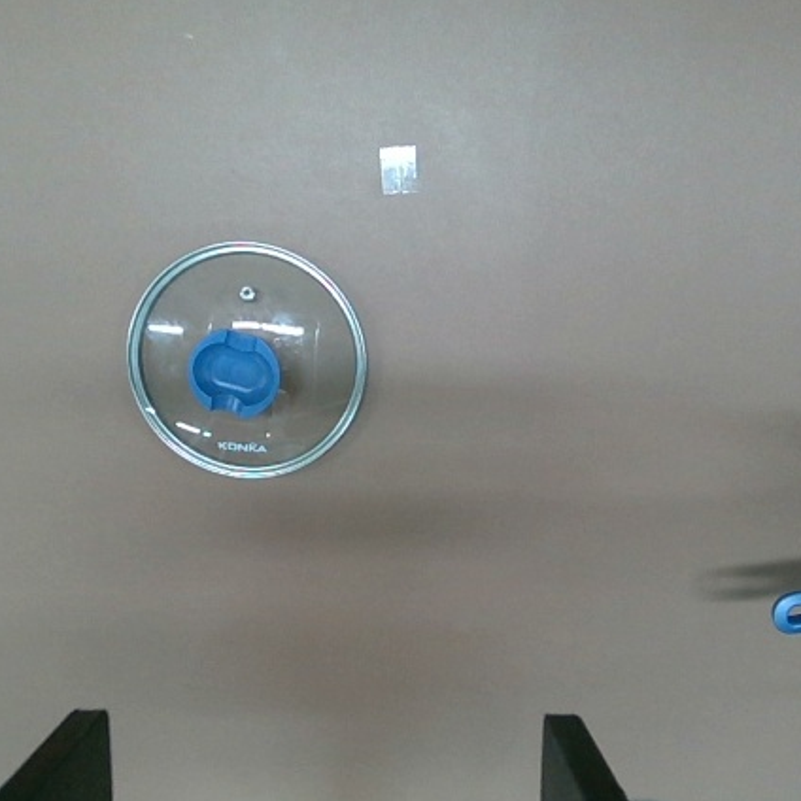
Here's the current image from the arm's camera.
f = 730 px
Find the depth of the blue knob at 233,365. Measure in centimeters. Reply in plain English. The estimated depth of the blue knob at 233,365 from the camera is 48.0 cm.
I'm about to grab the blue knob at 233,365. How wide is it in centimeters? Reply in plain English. To fit around the blue knob at 233,365, the fingers should spread 6.0 cm.
